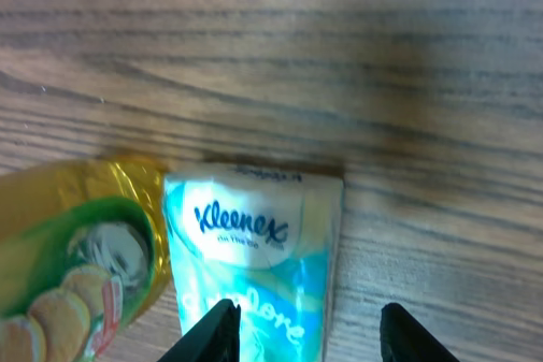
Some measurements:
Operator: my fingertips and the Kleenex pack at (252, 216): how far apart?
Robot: 34 millimeters.
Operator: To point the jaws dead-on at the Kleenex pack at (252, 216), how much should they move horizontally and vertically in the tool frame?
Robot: 19 millimeters left, 23 millimeters up.
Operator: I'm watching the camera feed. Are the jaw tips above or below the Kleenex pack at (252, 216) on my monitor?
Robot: Below.
